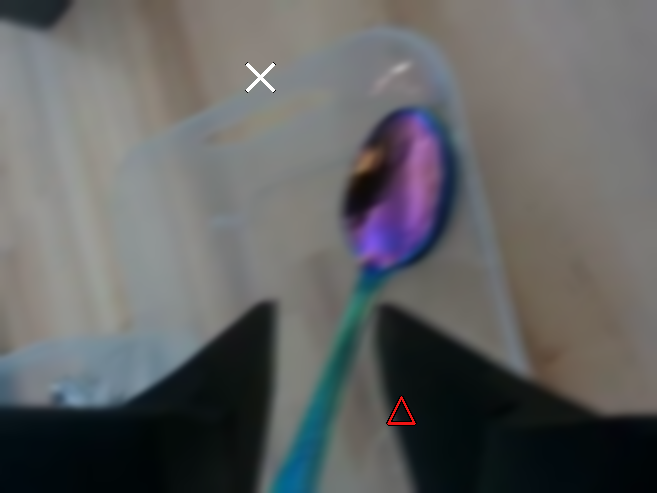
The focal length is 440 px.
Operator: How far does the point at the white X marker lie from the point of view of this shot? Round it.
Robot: 24cm
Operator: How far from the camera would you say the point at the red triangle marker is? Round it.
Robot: 9cm
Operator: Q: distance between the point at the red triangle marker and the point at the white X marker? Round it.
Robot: 20cm
